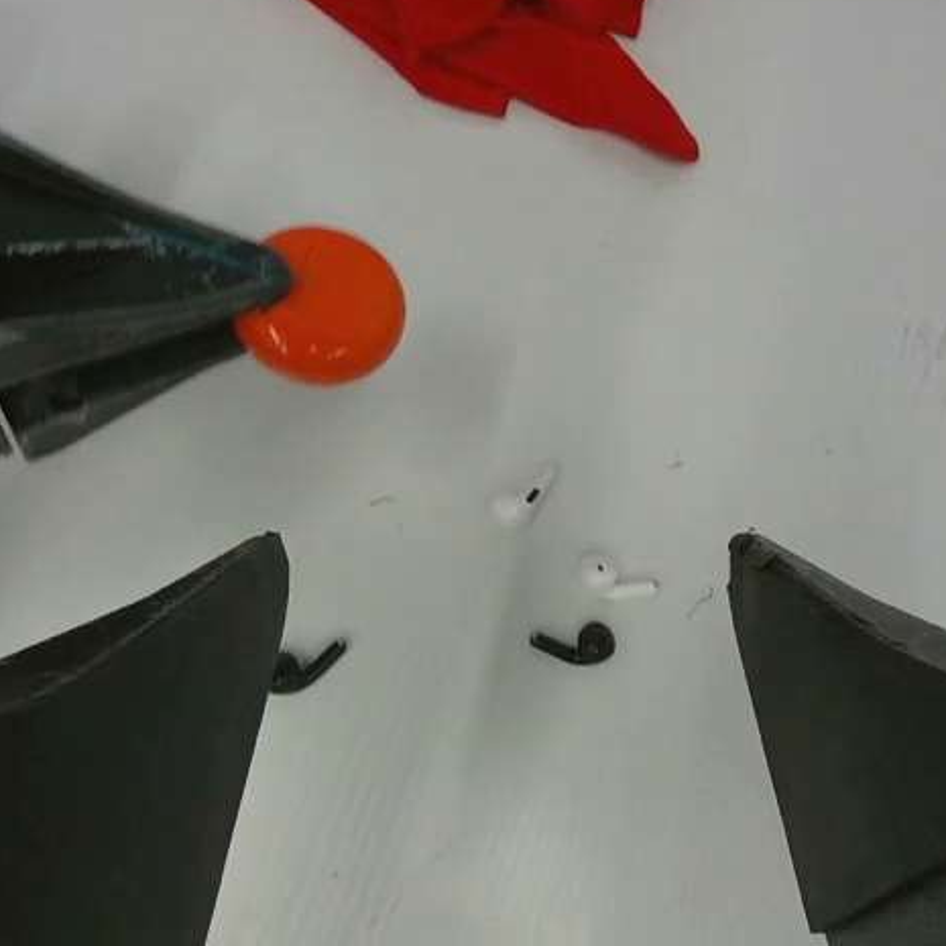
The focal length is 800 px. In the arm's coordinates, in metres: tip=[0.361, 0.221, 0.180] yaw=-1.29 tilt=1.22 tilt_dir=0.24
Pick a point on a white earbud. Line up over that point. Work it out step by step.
White earbud: at (521, 503)
Going straight down, the gripper lands at: (461, 642)
Error right in the picture ≈ 0.023 m
Error up in the picture ≈ 0.053 m
Picture right, in the arm's axes = (cos(yaw), sin(yaw)) = (cos(-1.29), sin(-1.29)) = (0.277, -0.961)
Picture up, in the arm's axes = (-sin(yaw), cos(yaw)) = (0.961, 0.277)
Move = error right × picture right + error up × picture up = 0.023 × (0.277, -0.961) + 0.053 × (0.961, 0.277) = (0.057, -0.007) m
Goal = tip + move = (0.361, 0.221) + (0.057, -0.007) = (0.418, 0.214) m
Length of the move = √(0.057² + (-0.007)²) = 0.057 m
Lined up before moving (within 0.02 m)? 0.057 ≥ 0.02, so no
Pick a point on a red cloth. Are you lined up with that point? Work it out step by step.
Red cloth: at (497, 31)
Going straight down, the gripper lands at: (461, 642)
Error right in the picture ≈ 0.011 m
Error up in the picture ≈ 0.280 m
Picture right, in the arm's axes = (cos(yaw), sin(yaw)) = (cos(-1.29), sin(-1.29)) = (0.277, -0.961)
Picture up, in the arm's axes = (-sin(yaw), cos(yaw)) = (0.961, 0.277)
Move = error right × picture right + error up × picture up = 0.011 × (0.277, -0.961) + 0.280 × (0.961, 0.277) = (0.272, 0.067) m
Goal = tip + move = (0.361, 0.221) + (0.272, 0.067) = (0.633, 0.288) m
Length of the move = √(0.272² + 0.067²) = 0.280 m
Lined up (within 0.02 m)? 0.280 ≥ 0.02, so no
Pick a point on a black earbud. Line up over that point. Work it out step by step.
Black earbud: at (595, 643)
Going straight down, the gripper lands at: (461, 642)
Error right in the picture ≈ 0.052 m
Error up in the picture ≈ -0.001 m
Picture right, in the arm's axes = (cos(yaw), sin(yaw)) = (cos(-1.29), sin(-1.29)) = (0.277, -0.961)
Picture up, in the arm's axes = (-sin(yaw), cos(yaw)) = (0.961, 0.277)
Move = error right × picture right + error up × picture up = 0.052 × (0.277, -0.961) + (-0.001) × (0.961, 0.277) = (0.013, -0.050) m
Goal = tip + move = (0.361, 0.221) + (0.013, -0.050) = (0.374, 0.171) m
Length of the move = √(0.013² + (-0.050)²) = 0.052 m
Lined up before moving (within 0.02 m)? 0.052 ≥ 0.02, so no
